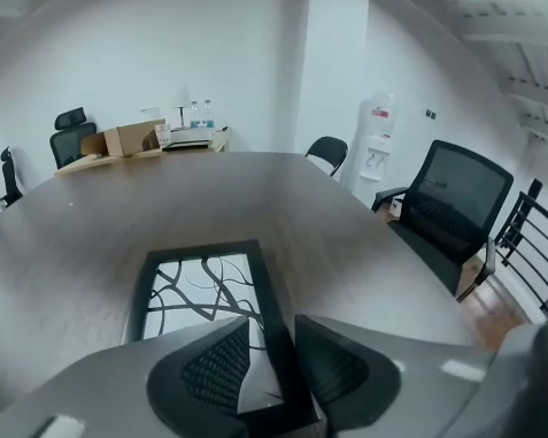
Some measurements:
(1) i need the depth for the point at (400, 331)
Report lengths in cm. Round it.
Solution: 10
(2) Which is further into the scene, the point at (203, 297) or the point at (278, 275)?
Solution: point at (278, 275)
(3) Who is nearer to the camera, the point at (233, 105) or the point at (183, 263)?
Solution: point at (183, 263)
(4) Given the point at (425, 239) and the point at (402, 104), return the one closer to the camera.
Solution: point at (425, 239)
